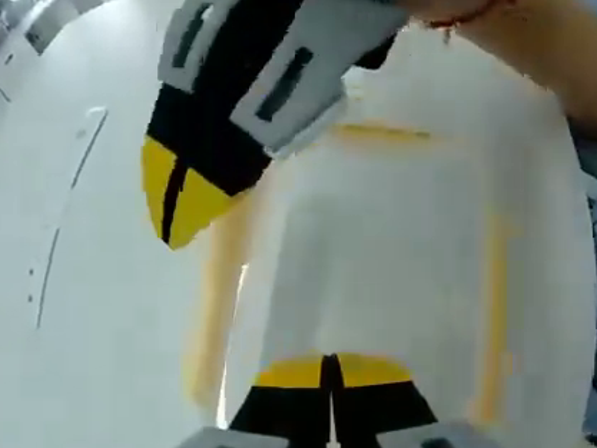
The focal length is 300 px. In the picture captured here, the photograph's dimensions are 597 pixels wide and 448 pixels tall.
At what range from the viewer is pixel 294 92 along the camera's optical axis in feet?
0.280

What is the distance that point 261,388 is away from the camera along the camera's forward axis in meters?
0.079

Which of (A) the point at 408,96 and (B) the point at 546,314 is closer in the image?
(B) the point at 546,314

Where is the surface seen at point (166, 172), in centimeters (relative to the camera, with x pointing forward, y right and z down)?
(10.9, -5.2, -1.9)

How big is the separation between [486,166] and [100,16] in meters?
0.907

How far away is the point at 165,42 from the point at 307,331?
189mm

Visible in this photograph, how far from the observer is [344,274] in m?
0.211

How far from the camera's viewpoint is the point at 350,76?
0.275 meters

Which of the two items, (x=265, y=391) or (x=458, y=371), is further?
(x=458, y=371)

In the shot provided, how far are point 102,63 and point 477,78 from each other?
0.577m

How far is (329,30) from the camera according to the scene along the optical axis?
75 mm

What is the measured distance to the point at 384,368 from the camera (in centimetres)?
8.5

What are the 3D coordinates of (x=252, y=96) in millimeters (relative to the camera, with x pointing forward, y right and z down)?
(89, -15, -40)

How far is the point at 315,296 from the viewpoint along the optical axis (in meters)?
0.210

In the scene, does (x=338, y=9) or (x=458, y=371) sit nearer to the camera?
(x=338, y=9)

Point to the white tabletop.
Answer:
(46, 228)

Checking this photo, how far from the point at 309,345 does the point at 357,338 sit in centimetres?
3.3

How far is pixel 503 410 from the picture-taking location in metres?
0.152
